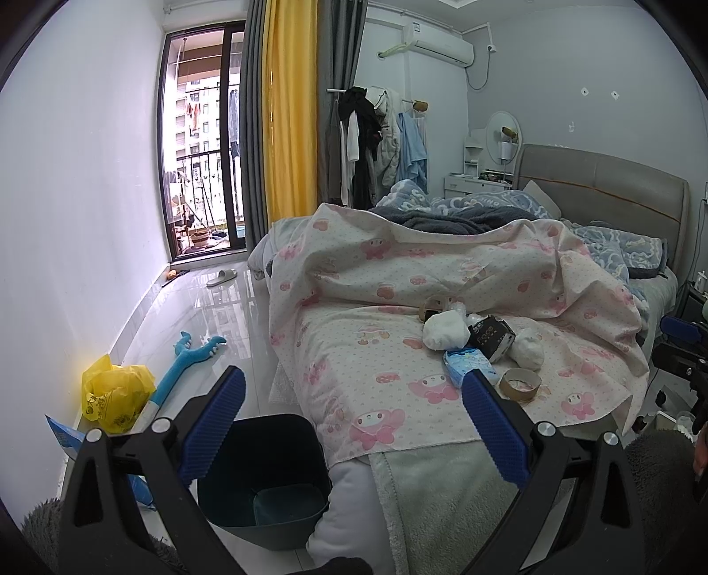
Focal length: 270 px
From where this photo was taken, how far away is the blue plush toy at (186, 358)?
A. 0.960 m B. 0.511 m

A

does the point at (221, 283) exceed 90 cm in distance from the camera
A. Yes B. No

A

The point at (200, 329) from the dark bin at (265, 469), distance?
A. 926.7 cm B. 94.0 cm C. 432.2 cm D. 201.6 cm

B

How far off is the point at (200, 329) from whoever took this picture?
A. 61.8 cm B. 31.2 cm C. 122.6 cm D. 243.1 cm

C

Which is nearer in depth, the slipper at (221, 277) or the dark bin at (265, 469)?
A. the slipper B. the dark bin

B

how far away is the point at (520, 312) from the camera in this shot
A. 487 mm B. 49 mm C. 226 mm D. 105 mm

A

